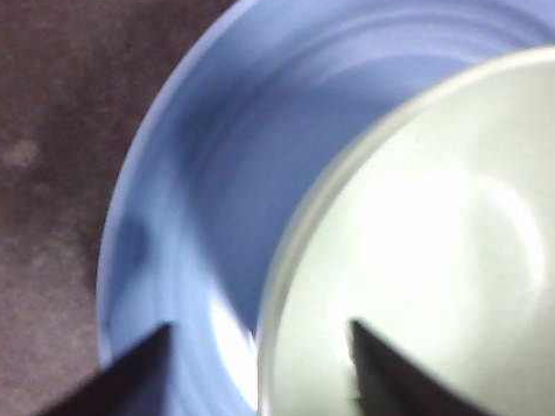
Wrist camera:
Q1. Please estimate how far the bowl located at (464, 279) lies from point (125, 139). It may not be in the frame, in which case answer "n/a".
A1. 4.4 inches

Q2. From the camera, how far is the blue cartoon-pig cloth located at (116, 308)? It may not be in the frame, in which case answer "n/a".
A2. n/a

